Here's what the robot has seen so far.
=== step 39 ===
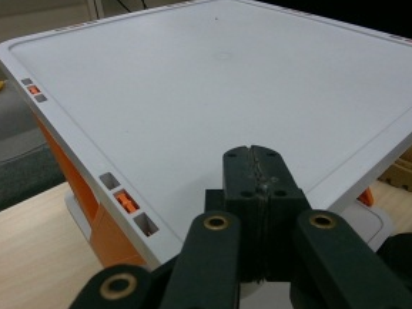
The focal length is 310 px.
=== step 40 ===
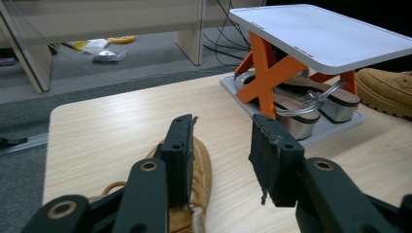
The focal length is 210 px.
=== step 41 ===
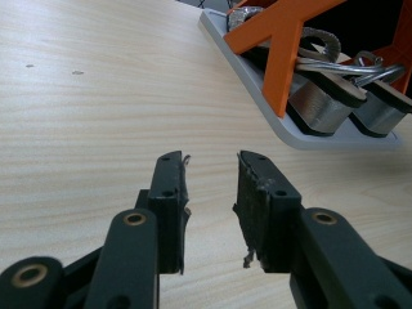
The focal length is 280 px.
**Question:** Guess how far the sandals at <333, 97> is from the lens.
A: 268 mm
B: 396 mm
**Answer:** A

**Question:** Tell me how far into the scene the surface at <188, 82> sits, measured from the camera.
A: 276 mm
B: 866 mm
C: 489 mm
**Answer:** A

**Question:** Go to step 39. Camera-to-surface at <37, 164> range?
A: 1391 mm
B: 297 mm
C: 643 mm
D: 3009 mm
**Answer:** A

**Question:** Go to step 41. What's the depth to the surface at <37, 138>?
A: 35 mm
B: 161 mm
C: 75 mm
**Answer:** B

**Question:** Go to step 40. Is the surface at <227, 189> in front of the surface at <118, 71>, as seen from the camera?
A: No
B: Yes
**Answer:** B

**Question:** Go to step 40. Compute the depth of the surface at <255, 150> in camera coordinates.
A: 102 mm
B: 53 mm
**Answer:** A

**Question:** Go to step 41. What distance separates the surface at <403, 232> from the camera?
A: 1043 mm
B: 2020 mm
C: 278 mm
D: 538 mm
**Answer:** C

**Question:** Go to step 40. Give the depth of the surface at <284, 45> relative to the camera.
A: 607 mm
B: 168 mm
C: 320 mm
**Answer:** C

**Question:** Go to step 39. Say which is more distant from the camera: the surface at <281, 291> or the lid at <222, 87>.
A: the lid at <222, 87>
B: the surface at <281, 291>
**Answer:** B

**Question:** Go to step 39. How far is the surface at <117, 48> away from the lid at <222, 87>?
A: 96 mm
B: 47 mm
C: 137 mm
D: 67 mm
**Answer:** A

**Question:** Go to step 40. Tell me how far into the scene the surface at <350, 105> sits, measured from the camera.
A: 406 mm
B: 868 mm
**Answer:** A

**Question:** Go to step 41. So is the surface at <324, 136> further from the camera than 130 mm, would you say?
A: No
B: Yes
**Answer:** B

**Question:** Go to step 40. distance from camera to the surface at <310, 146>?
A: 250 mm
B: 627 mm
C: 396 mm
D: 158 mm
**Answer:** C

